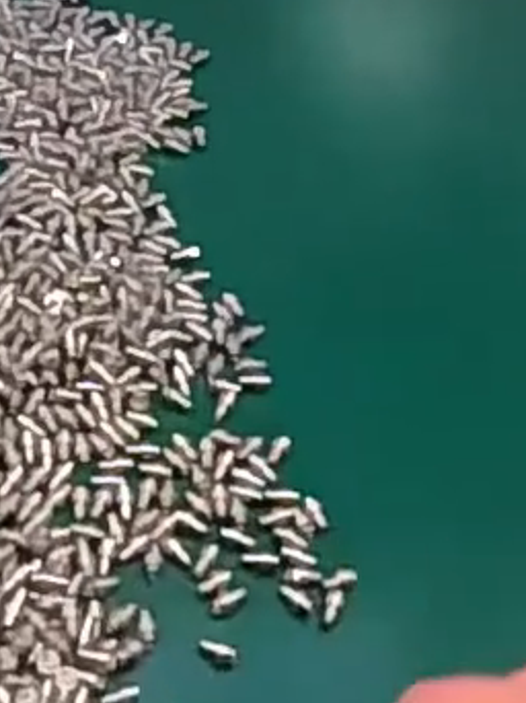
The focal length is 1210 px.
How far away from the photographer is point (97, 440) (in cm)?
35.8

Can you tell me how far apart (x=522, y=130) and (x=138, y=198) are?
44.4 centimetres

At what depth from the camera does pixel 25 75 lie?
17.73 inches

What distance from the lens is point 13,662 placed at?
30.9 cm

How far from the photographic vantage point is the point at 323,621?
1.112 ft

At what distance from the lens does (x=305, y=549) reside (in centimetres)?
35.0

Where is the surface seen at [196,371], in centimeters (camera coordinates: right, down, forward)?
(-2.1, 0.6, 38.2)

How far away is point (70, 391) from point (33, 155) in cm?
10.5

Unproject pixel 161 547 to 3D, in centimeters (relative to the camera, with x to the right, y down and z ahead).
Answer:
(-2.8, 5.3, 34.1)

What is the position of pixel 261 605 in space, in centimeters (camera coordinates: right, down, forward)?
(-0.1, 6.7, 33.8)

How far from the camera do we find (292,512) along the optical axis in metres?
0.355

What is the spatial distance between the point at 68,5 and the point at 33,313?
17.5 cm

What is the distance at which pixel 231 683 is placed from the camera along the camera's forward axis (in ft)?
1.065

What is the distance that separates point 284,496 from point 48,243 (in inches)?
4.63

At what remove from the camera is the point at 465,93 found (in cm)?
80.6

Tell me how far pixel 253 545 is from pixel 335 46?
0.524 metres

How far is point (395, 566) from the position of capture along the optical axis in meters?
0.874

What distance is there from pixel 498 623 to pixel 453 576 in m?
0.040
